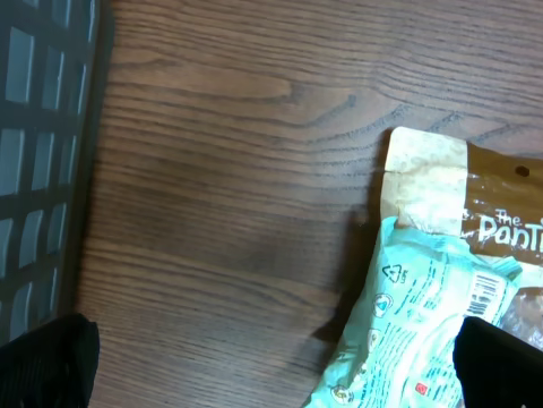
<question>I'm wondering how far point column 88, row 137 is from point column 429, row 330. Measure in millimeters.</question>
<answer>roughly 222 mm</answer>
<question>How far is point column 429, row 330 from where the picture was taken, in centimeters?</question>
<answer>roughly 18.8 cm</answer>
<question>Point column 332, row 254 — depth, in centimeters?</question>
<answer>roughly 23.5 cm</answer>
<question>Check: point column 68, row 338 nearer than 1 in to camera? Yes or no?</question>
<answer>no</answer>
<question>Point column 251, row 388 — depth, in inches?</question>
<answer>roughly 9.8 in</answer>
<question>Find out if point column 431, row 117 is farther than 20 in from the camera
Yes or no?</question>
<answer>no</answer>
